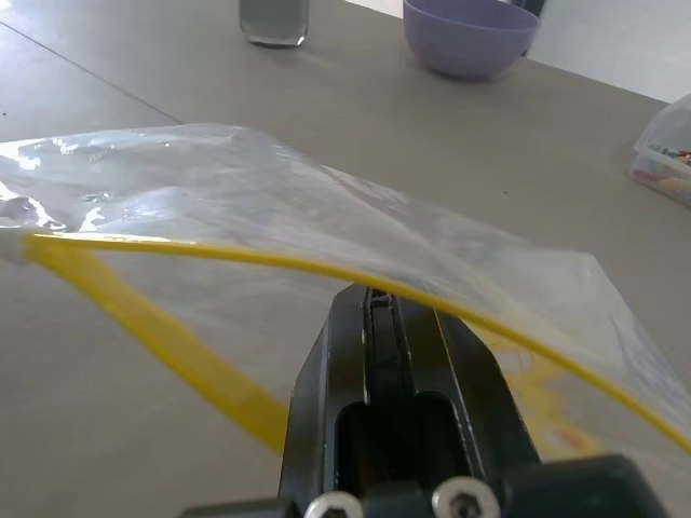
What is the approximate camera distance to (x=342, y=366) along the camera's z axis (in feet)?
0.218

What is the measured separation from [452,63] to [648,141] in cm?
19.1

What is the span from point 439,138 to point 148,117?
0.222 meters

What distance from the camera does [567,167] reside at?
1.079ft

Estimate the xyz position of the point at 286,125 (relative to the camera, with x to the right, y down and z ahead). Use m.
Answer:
(-0.040, -0.099, 0.323)

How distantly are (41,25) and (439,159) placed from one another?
0.408m

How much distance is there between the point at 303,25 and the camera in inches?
17.18

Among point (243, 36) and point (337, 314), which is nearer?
point (337, 314)

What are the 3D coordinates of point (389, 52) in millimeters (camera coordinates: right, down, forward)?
(54, -226, 470)

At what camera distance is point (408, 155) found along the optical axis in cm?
31.0

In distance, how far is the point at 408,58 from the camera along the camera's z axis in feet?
1.524

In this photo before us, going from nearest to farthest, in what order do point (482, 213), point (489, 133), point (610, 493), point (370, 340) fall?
point (610, 493) → point (370, 340) → point (482, 213) → point (489, 133)

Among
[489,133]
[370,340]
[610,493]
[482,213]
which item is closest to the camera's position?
[610,493]

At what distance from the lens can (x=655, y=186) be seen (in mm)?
315

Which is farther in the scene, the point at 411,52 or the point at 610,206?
the point at 411,52

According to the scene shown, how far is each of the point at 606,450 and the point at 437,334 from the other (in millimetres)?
102

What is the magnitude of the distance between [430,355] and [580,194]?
29.2cm

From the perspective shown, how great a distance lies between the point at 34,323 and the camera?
0.152m

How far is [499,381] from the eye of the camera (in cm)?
6.3

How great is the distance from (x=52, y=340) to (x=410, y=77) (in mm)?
390

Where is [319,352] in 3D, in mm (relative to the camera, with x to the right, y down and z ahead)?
(-4, 16, 72)

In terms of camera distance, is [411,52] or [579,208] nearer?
[579,208]

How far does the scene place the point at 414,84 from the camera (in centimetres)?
41.5
